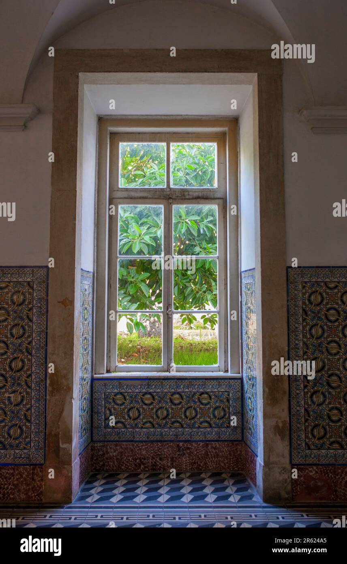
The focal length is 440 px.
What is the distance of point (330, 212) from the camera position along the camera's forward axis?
351 centimetres

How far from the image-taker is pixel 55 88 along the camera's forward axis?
11.6ft

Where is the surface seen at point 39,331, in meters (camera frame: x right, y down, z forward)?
(-1.04, 0.39, 3.43)

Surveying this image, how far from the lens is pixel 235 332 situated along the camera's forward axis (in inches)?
165

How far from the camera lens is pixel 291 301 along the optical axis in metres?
3.45

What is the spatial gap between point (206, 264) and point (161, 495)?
2.09 meters

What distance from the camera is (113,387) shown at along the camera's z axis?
4027mm

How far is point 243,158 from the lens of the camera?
412 centimetres

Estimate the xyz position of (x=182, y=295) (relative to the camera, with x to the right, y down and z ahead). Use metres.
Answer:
(0.09, 0.13, 4.32)

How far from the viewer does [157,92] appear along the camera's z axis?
3828 mm

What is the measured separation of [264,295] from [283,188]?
85cm

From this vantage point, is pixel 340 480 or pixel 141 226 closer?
pixel 340 480

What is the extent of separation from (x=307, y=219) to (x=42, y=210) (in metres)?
2.09

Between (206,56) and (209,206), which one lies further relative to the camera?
(209,206)

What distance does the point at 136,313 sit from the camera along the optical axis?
170 inches

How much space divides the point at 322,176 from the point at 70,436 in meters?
2.82

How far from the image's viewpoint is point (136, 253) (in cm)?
434

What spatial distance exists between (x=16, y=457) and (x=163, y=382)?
4.45 feet

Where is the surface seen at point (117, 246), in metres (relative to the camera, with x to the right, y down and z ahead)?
(-0.55, -0.35, 4.34)

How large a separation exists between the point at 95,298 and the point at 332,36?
2.95 metres

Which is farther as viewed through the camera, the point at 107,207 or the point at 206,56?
the point at 107,207
